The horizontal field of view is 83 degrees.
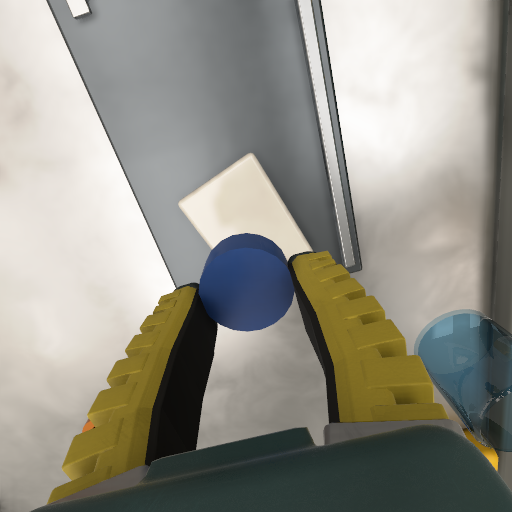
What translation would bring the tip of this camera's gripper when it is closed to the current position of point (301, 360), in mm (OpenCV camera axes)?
(52, 92, 172)

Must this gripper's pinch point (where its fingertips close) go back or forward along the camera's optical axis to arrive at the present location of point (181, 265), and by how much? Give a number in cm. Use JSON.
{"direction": "forward", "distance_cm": 11.4}

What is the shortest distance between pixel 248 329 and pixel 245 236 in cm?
4.5

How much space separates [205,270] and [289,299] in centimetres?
4.1

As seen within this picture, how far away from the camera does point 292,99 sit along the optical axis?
0.206 m

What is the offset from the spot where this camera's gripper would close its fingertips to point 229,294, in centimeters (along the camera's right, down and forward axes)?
(-1.0, -0.3, -0.7)

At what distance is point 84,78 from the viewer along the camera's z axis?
197 mm

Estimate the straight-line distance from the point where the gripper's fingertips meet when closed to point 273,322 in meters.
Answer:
0.016

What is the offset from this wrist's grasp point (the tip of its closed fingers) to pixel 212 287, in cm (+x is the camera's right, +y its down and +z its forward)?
(-1.7, -0.7, -0.9)

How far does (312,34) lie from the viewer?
0.185m

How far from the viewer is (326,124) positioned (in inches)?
8.09

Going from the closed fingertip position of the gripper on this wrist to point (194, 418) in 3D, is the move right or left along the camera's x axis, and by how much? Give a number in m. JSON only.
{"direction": "left", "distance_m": 0.018}

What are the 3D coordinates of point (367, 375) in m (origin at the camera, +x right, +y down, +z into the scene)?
(0.025, 0.027, 0.064)

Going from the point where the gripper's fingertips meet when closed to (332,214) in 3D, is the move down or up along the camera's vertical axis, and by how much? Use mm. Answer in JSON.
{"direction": "up", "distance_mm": 56}

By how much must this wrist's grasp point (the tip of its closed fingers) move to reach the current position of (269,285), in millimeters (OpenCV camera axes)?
(8, -8, -8)

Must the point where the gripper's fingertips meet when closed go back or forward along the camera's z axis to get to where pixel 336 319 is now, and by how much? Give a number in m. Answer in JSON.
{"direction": "back", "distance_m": 0.054}

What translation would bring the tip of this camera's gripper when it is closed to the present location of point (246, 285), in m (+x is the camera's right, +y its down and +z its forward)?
(-0.002, -0.008, -0.009)

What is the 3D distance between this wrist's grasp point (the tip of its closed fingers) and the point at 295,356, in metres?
0.196

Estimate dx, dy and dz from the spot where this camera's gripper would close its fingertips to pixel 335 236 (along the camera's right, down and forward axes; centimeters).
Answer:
(7.1, -3.8, 10.8)

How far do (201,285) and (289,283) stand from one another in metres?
0.040
